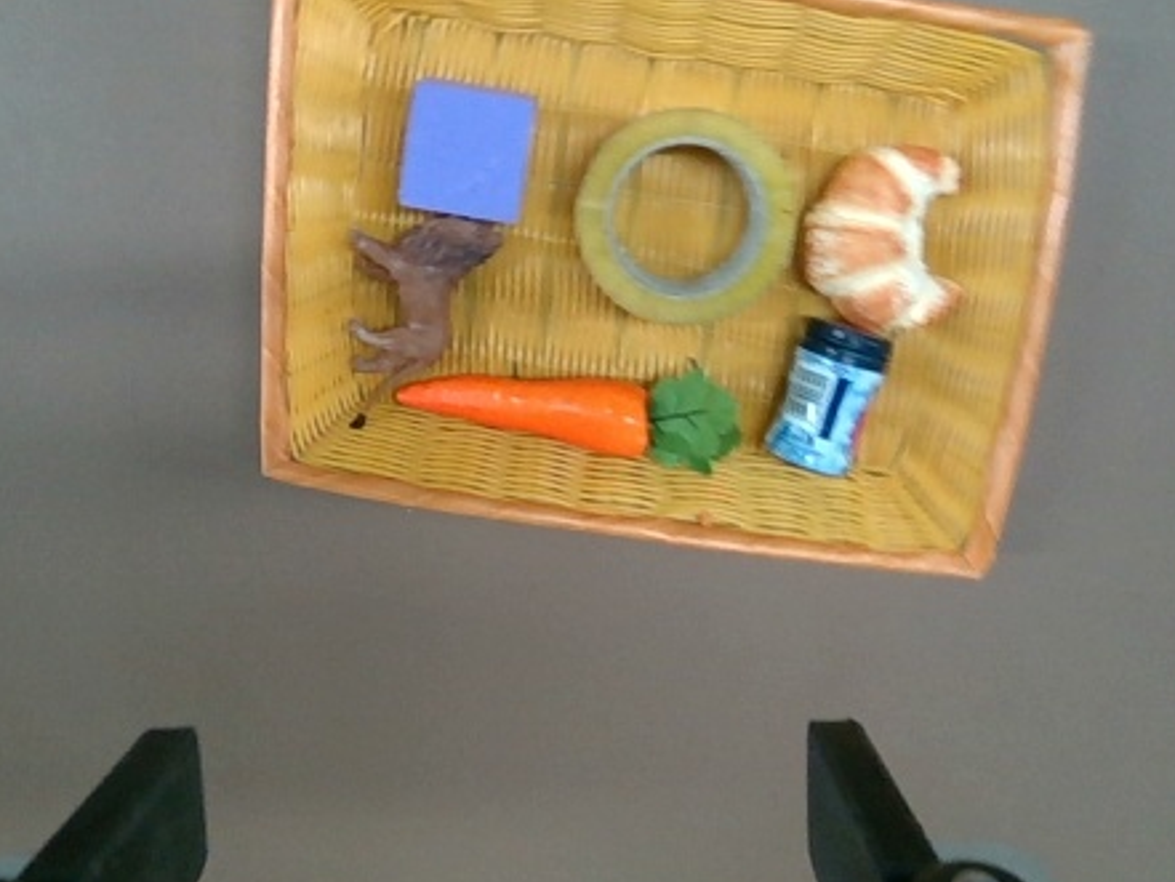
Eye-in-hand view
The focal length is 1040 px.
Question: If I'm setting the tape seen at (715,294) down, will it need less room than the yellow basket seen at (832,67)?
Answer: yes

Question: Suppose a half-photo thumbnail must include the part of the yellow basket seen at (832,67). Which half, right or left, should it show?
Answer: right

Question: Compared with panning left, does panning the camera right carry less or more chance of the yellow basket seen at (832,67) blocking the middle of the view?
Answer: more

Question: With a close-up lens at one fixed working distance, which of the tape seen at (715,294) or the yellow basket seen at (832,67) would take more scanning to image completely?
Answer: the yellow basket

